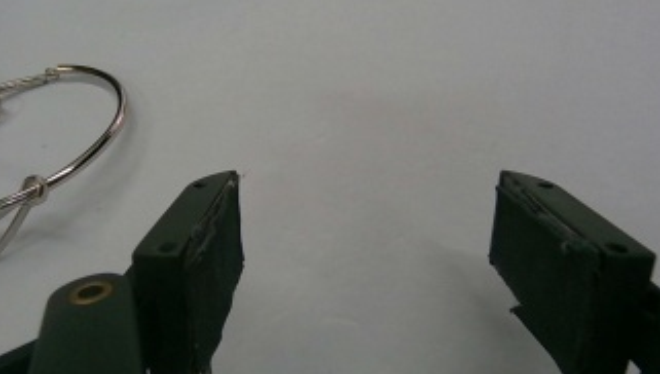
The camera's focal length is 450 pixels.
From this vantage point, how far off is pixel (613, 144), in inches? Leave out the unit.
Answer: 5.4
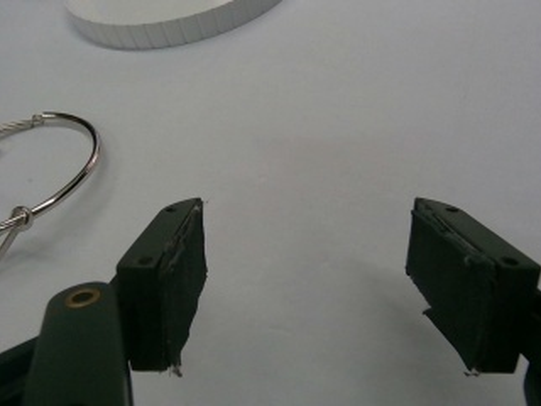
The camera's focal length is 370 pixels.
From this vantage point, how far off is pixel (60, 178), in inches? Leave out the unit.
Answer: 6.7
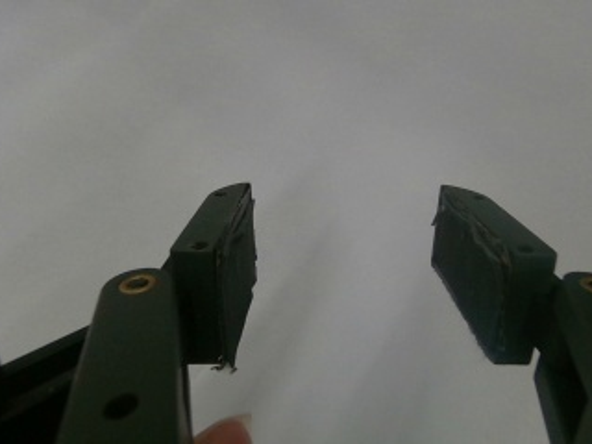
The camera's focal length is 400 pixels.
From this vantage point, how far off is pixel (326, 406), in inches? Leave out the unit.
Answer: 5.7
